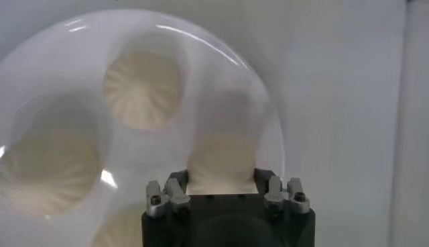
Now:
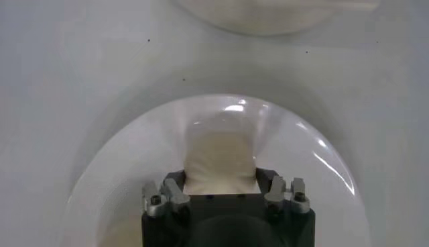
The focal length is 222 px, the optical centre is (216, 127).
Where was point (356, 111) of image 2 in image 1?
[290, 52]
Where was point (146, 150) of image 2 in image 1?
[68, 63]
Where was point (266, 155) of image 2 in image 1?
[196, 83]
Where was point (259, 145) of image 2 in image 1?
[190, 72]
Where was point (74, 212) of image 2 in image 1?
out of view
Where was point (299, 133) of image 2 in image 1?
[229, 62]
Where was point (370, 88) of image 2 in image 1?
[305, 32]
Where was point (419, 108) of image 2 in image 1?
[347, 56]
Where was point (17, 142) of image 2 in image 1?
out of view
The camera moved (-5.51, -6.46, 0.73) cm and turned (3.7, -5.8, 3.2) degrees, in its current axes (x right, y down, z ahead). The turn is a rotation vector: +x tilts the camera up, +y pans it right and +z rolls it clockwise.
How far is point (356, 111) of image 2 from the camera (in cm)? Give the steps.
Match in image 1: (290, 52)
Lens distortion: small
Corrected for the turn = (290, 52) rotated by (-3.7, 5.8, -3.2) degrees = (310, 60)
Disparity in y = 60 - 111 = -51 px
Pixels from centre = 60 - 127 = -67 px
Depth = (focal length * move down - pixels from centre * move ahead) / disparity = (222 * (-6.46) - (-67) * 0.73) / (-51) = (-1434.12 - (-48.91)) / (-51) = -1385.21 / (-51) = 27.2 cm
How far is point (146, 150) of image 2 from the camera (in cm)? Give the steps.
Match in image 1: (68, 63)
Lens distortion: small
Corrected for the turn = (68, 63) rotated by (-3.7, 5.8, -3.2) degrees = (98, 89)
Disparity in y = 89 - 150 = -61 px
Pixels from centre = 89 - 127 = -38 px
Depth = (focal length * move down - pixels from centre * move ahead) / disparity = (222 * (-6.46) - (-38) * 0.73) / (-61) = (-1434.12 - (-27.74)) / (-61) = -1406.38 / (-61) = 23.1 cm
